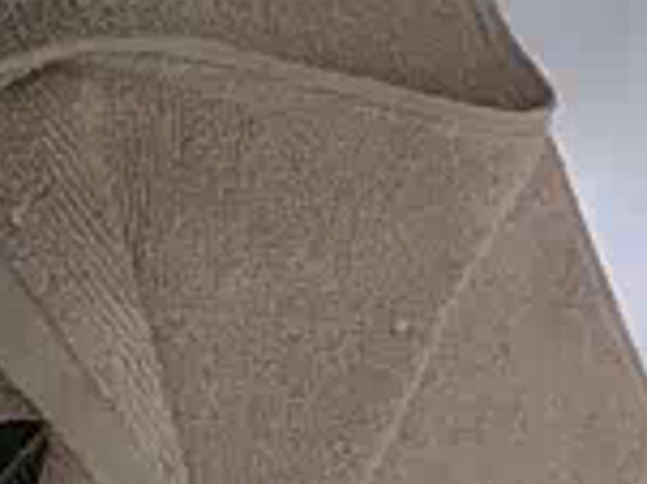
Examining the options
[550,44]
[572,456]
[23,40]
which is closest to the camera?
[23,40]

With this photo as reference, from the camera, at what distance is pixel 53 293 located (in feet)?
0.756

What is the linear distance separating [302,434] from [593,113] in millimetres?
164

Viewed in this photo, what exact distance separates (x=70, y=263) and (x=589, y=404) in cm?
22.8

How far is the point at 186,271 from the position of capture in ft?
0.839

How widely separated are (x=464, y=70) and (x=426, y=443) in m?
0.129

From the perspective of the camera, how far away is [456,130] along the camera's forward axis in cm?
29.1

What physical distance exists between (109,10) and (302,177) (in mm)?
71

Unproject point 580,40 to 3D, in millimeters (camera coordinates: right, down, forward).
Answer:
(95, -75, 335)

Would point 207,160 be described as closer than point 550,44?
Yes

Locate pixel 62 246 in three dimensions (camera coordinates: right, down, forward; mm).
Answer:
(-62, 1, 230)

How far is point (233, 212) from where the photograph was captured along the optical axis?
26.0 centimetres

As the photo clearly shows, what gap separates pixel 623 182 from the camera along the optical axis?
36.4 cm

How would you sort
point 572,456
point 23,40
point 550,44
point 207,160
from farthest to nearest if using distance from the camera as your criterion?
point 572,456
point 550,44
point 207,160
point 23,40

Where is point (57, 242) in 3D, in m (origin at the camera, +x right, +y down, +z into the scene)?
(-0.063, 0.000, 0.230)

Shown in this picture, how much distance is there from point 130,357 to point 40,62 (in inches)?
3.14

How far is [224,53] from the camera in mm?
239

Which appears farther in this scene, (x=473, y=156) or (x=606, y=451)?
(x=606, y=451)

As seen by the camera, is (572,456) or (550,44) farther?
(572,456)

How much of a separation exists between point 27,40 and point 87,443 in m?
0.099

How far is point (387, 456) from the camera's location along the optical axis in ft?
1.037

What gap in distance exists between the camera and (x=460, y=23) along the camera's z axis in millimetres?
296

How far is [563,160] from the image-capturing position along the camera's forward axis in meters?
0.342
